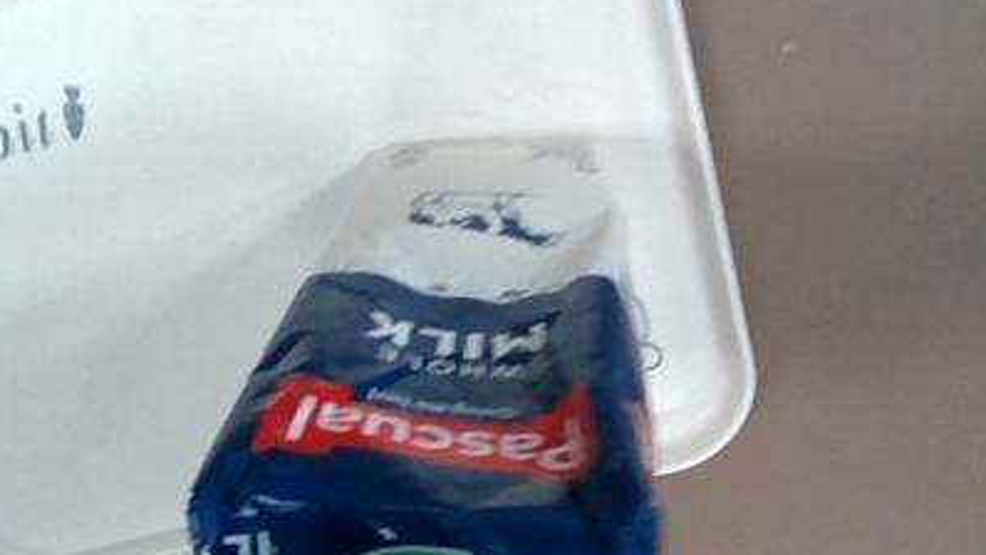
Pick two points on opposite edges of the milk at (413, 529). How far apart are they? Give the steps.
Real size ≈ 6.9 cm
Opposite edges: (194, 548), (658, 509)
Apparent size = √((658 − 194)² + (548 − 509)²) = 466 px
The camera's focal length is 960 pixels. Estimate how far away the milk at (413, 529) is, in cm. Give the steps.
Depth = focal length × real size / apparent size = 960 × 6.9 / 466 = 14.2 cm
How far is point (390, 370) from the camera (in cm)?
17.1
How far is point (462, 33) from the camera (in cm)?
29.4
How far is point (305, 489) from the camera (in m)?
0.14
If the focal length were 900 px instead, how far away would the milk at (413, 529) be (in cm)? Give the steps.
Depth = focal length × real size / apparent size = 900 × 6.9 / 466 = 13.3 cm
